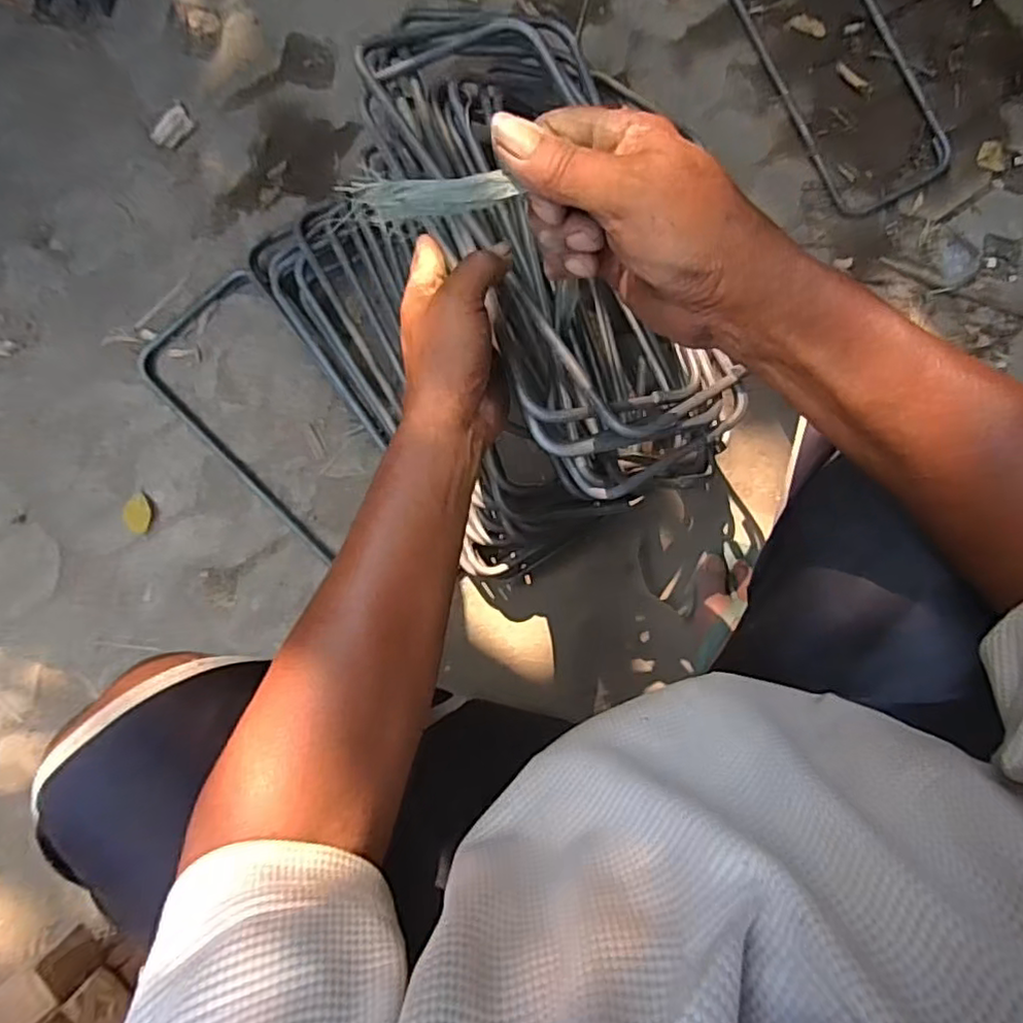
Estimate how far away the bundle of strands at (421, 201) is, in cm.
26.7
